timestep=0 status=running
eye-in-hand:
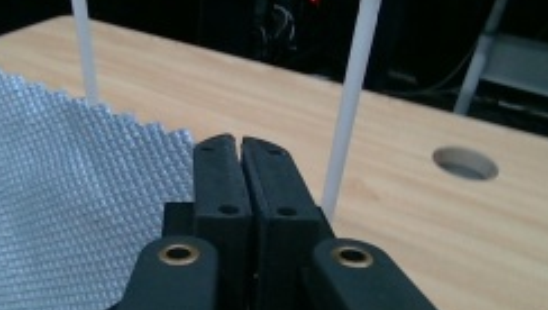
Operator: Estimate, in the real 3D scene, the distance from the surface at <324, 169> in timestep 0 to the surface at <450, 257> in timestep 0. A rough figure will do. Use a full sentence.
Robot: The estimated distance from the surface at <450, 257> in timestep 0 to the surface at <324, 169> in timestep 0 is 11 centimeters.
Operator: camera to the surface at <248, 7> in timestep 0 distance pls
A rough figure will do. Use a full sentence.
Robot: The camera is separated from the surface at <248, 7> in timestep 0 by 163 centimeters.
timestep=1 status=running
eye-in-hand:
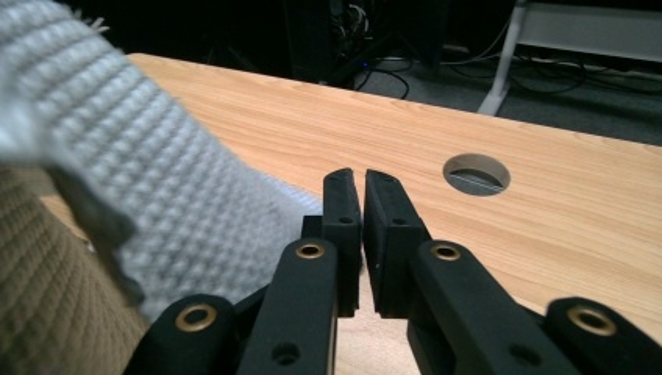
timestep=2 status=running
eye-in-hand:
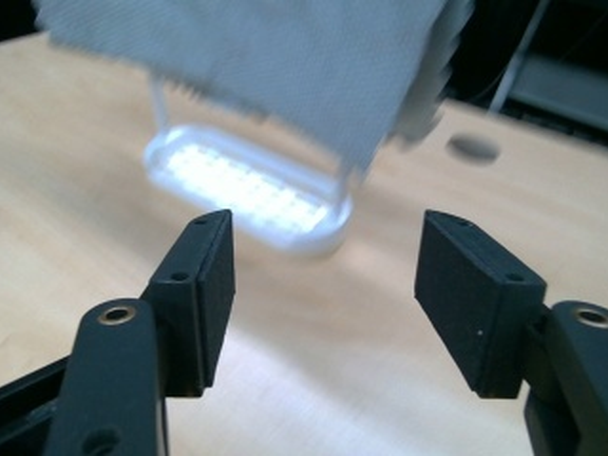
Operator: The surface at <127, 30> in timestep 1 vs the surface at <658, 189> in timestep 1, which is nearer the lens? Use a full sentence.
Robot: Looking at the surface at <127, 30> in timestep 1 and the surface at <658, 189> in timestep 1, what sits nearer the lens is the surface at <658, 189> in timestep 1.
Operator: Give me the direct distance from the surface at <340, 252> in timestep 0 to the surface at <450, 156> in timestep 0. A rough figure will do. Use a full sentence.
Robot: The surface at <450, 156> in timestep 0 lies at a distance from the surface at <340, 252> in timestep 0 of about 38 centimeters.
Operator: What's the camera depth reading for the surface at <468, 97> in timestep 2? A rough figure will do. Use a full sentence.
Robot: The surface at <468, 97> in timestep 2 lies at roughly 192 centimeters from the camera.
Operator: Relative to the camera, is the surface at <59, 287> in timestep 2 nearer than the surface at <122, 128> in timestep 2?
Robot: Yes.
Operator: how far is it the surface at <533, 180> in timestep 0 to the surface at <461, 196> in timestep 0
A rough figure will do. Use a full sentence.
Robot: The distance of the surface at <533, 180> in timestep 0 from the surface at <461, 196> in timestep 0 is about 7 centimeters.
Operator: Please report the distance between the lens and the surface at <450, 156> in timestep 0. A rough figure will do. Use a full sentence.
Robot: The distance between the camera and the surface at <450, 156> in timestep 0 comes out to 43 centimeters.
